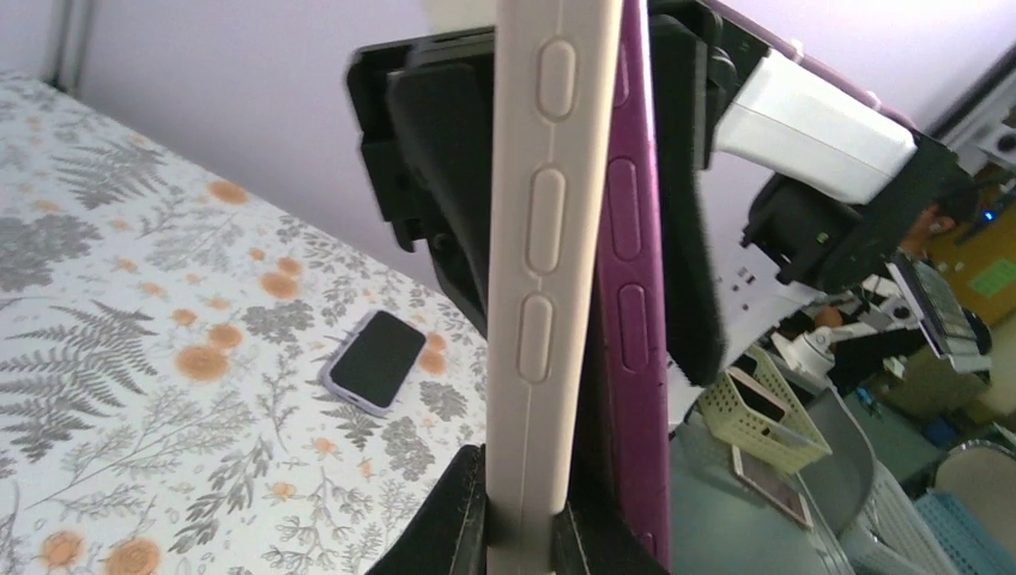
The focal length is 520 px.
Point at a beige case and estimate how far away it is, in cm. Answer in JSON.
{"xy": [555, 53], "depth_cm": 4.9}
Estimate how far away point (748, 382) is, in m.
0.942
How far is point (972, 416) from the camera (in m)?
4.844
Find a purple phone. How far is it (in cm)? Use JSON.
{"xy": [629, 260], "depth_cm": 7.0}
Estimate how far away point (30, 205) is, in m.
0.486
